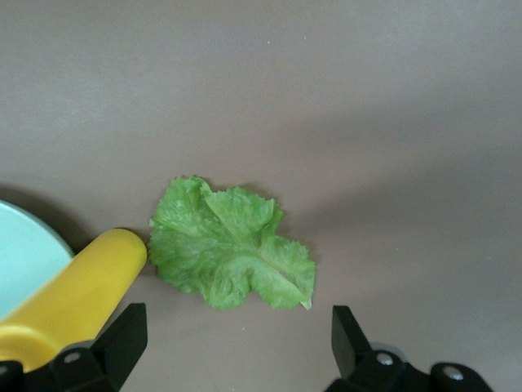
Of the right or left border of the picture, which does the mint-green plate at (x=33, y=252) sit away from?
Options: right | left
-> right
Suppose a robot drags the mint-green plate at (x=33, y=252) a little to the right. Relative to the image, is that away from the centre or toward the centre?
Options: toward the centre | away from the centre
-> toward the centre
